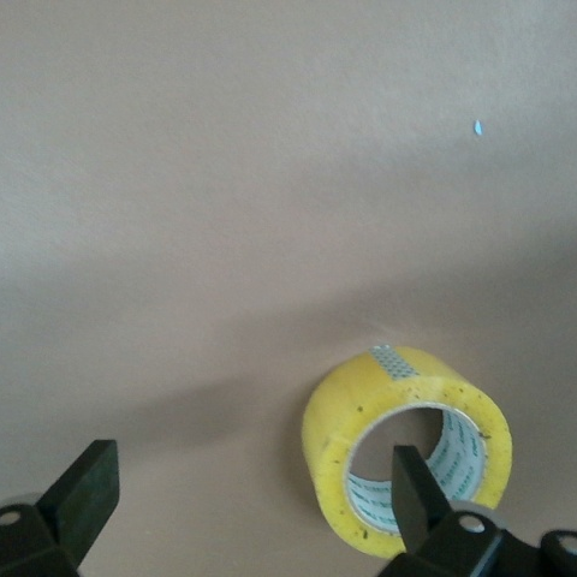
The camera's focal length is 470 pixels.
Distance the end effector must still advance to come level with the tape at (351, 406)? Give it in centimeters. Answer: 7.4 cm in the pointing direction.
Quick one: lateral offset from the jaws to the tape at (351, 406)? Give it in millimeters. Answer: My estimate is 44 mm to the right.
